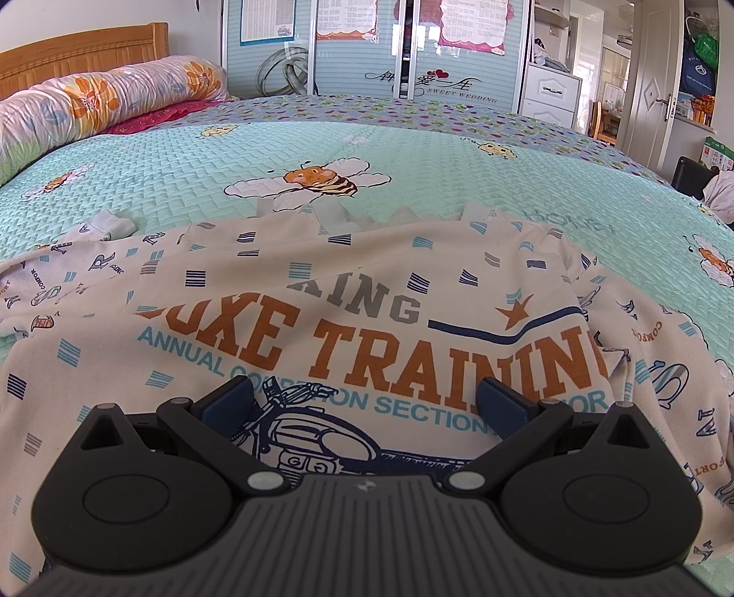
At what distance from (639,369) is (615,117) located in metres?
5.29

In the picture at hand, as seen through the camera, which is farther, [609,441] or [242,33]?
[242,33]

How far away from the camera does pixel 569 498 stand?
0.04m

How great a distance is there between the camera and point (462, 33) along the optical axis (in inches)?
61.22

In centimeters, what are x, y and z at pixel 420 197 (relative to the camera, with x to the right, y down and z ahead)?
(5.1, -10.1, 32.5)

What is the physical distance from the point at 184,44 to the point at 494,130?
197.7cm

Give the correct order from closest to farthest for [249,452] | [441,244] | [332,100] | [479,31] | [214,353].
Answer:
1. [249,452]
2. [214,353]
3. [441,244]
4. [332,100]
5. [479,31]

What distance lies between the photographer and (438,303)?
0.19 meters

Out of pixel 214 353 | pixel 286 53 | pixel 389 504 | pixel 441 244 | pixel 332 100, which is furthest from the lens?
pixel 286 53

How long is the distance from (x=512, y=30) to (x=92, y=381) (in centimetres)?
237.8

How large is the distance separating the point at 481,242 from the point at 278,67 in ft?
7.72

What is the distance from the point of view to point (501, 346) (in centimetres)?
16.5

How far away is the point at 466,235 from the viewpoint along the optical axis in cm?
23.1

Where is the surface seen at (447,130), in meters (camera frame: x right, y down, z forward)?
(0.178, -0.386, 0.699)

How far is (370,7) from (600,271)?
2262mm

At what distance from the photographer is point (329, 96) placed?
118.3cm

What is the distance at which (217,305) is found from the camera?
0.15m

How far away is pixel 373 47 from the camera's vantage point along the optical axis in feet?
5.67

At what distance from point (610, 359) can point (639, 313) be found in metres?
0.06

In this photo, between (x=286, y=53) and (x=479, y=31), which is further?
(x=286, y=53)

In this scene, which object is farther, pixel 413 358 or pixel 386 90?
pixel 386 90

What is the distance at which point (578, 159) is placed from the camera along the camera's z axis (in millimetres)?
609

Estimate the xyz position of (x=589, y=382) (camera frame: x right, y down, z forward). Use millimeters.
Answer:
(90, 34, 116)
